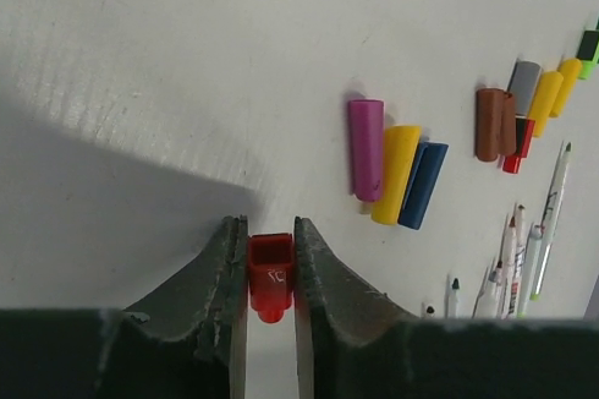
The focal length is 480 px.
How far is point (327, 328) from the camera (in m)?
0.065
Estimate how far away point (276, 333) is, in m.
0.181
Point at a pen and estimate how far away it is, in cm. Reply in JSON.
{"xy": [550, 214], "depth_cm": 38.4}
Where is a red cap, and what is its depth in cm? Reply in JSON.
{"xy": [270, 251], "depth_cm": 13.5}
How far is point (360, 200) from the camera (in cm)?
19.8
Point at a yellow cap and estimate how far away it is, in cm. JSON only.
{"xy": [401, 140], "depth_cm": 19.0}
